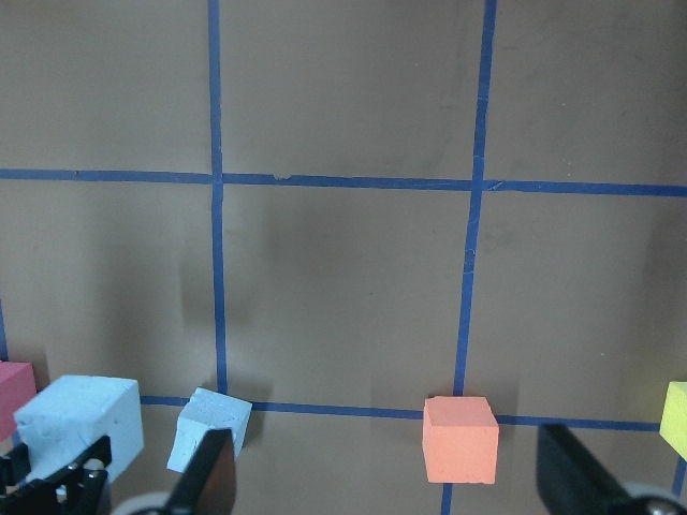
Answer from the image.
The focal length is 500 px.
Prompt: Sideways adjustment for the orange cube at (462, 437) in mm?
Response: Right: 95 millimetres

Prompt: Robot, how far up or down in your own frame do you need to shift to line up with the orange cube at (462, 437) in mm?
Response: Down: 142 millimetres

Prompt: Report the depth value at the orange cube at (462, 437). Measure in mm.
Response: 463 millimetres

